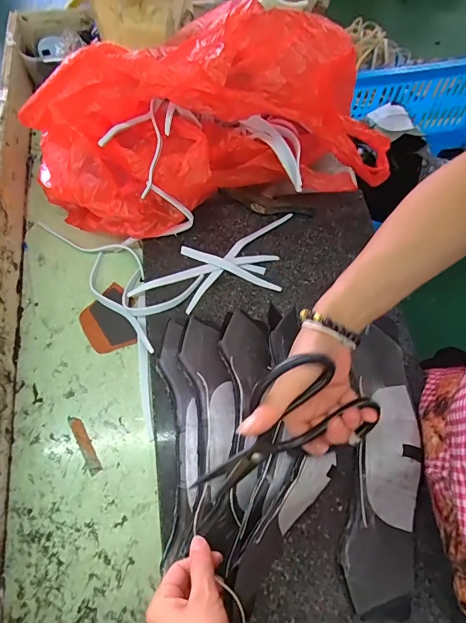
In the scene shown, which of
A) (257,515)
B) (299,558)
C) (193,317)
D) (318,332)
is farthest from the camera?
(193,317)

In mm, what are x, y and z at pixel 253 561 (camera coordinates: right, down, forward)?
(21, 260, 425)

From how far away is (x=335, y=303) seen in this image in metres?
0.356

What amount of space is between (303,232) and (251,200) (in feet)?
0.287

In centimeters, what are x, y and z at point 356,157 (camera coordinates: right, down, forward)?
(16.5, -20.5, 54.4)

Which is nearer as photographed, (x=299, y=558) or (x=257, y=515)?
(x=257, y=515)

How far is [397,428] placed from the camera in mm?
457

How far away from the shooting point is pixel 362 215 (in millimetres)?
609

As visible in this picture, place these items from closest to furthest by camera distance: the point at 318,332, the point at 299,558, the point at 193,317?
the point at 318,332 < the point at 299,558 < the point at 193,317

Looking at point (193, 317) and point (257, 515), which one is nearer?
point (257, 515)

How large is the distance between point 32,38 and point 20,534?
0.750 meters

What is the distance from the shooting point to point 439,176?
0.364m

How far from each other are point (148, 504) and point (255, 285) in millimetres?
299

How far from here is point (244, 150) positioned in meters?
0.531

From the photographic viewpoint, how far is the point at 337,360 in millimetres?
376

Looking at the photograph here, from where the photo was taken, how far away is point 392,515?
449mm

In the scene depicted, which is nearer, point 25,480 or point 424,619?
point 424,619

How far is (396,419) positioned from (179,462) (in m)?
0.247

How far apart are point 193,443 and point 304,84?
416 mm

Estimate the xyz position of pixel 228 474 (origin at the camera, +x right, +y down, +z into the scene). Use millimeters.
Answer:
(-4, 156, 391)

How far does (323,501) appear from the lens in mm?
456

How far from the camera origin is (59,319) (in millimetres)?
548

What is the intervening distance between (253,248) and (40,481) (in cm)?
39.8
